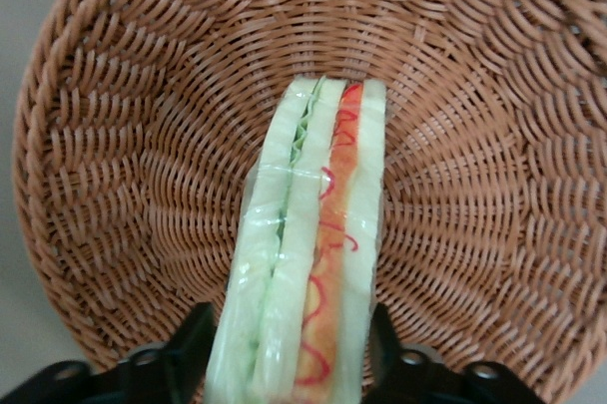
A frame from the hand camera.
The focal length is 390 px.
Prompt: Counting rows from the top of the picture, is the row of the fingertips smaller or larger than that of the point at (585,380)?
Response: Smaller.

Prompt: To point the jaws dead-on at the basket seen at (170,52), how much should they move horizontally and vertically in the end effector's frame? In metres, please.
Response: Left by 0.065 metres, up by 0.118 metres.

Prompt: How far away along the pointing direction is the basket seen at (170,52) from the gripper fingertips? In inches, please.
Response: ~2.1 inches.

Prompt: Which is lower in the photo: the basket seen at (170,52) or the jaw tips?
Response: The jaw tips.

